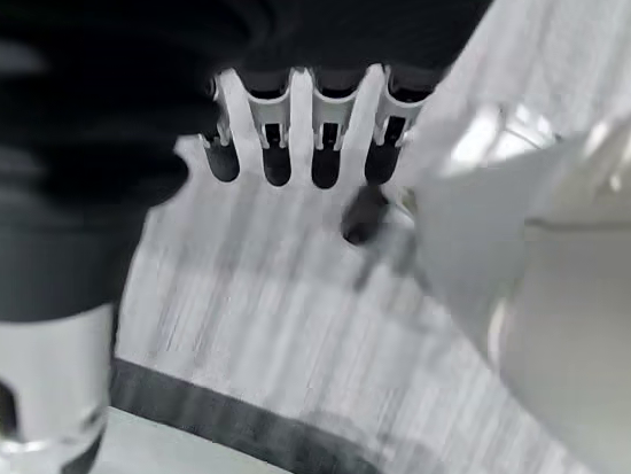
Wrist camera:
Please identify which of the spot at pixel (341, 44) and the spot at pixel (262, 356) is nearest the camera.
the spot at pixel (341, 44)
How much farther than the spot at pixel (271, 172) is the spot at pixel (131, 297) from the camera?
37.7 cm
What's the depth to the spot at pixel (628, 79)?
56.4 cm
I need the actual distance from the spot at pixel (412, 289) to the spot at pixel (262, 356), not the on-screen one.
26.2 cm
